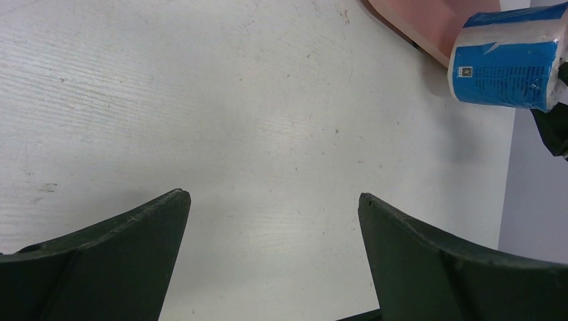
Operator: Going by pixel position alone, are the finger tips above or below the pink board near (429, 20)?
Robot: below
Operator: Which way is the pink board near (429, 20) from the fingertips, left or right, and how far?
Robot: 18.9 centimeters right
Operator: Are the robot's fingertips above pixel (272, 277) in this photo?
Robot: yes
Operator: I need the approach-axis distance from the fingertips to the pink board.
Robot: about 29.4 centimeters
